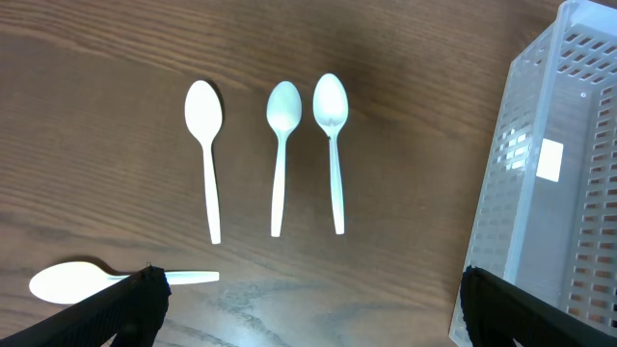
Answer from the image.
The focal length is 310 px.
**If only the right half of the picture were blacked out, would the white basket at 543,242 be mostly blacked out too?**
yes

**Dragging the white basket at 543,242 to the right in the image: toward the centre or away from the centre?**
away from the centre

